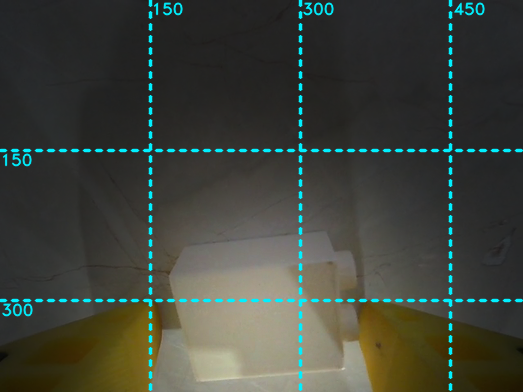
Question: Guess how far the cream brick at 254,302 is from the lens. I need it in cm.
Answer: 7.4 cm

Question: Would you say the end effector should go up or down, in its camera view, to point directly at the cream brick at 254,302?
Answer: up

